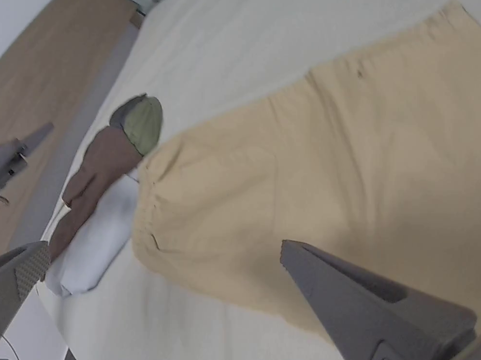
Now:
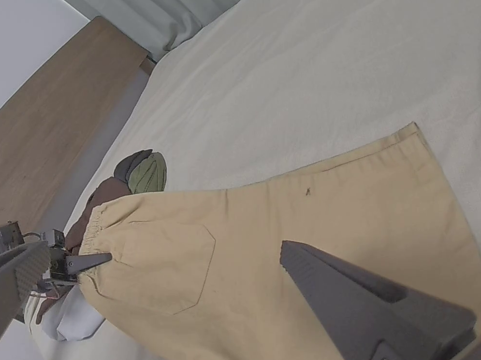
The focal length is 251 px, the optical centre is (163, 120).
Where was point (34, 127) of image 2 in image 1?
[25, 86]
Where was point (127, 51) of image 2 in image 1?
[115, 4]
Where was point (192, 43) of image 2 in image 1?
out of view
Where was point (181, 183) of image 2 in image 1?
[179, 120]
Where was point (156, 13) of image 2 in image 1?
out of view
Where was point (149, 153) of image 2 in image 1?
[143, 97]
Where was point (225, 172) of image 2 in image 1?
[224, 101]
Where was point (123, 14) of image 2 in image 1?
out of view
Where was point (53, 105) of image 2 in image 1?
[43, 64]
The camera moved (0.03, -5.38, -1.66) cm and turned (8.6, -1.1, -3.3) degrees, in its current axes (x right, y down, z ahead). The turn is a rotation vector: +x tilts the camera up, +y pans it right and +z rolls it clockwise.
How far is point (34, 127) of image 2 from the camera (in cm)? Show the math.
Same point in image 1: (25, 86)
Lens distortion: too large to triangulate
Depth by eye ≈ 99.5 cm
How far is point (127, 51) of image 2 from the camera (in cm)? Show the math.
Same point in image 1: (115, 4)
Lens distortion: too large to triangulate
Depth by eye ≈ 143.7 cm
